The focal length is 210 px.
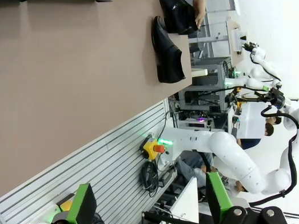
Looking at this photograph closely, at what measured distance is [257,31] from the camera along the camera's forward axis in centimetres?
354.1

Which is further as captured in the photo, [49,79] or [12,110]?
[49,79]

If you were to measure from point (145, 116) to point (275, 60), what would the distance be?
147.20 inches

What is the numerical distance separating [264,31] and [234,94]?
1878mm

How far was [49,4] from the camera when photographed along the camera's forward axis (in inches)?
15.99

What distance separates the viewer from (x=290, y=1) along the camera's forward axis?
2957 millimetres

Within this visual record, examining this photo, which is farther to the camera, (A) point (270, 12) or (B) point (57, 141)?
(A) point (270, 12)

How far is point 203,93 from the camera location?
8.957 ft

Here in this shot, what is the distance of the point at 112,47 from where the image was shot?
0.601 metres

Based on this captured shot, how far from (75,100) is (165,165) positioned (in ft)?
2.538

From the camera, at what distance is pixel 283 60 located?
3.461 metres

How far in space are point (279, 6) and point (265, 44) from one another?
2.884 feet

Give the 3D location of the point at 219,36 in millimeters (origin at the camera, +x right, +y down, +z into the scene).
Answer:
(927, -1009, 2551)

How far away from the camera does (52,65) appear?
43.5 cm

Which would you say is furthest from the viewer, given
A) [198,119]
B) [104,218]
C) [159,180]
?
[198,119]

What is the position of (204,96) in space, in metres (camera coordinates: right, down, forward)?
(0.754, -0.218, 2.763)

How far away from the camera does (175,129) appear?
1.097 meters
